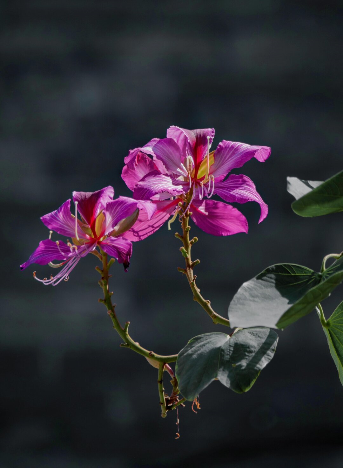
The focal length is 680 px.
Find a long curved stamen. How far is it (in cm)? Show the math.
Location: (60, 274)
Opposite edges: (43, 283), (79, 259)
Span in the image = √((79 − 43)² + (283 − 259)²) = 43 px
Physical span ≈ 3.5 cm
Depth = focal length × physical span / span in the image = 680 × 3.5 / 43 = 55.3 cm
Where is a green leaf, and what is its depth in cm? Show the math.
Location: (224, 360)
Opposite edges: (176, 376), (276, 342)
Span in the image = √((276 − 176)² + (376 − 342)²) = 106 px
Physical span ≈ 7.9 cm
Depth = focal length × physical span / span in the image = 680 × 7.9 / 106 = 50.7 cm
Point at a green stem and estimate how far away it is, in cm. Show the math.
Location: (193, 276)
Opposite edges: (186, 201), (213, 323)
Span in the image = √((213 − 186)² + (323 − 201)²) = 125 px
Physical span ≈ 9.7 cm
Depth = focal length × physical span / span in the image = 680 × 9.7 / 125 = 52.8 cm
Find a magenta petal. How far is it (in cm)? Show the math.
Location: (235, 156)
Opposite edges: (211, 165), (268, 147)
Span in the image = √((268 − 211)² + (165 − 147)²) = 60 px
Physical span ≈ 4.9 cm
Depth = focal length × physical span / span in the image = 680 × 4.9 / 60 = 55.5 cm
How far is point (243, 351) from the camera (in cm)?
51.0
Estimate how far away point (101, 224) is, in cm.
53.5
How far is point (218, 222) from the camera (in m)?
0.559
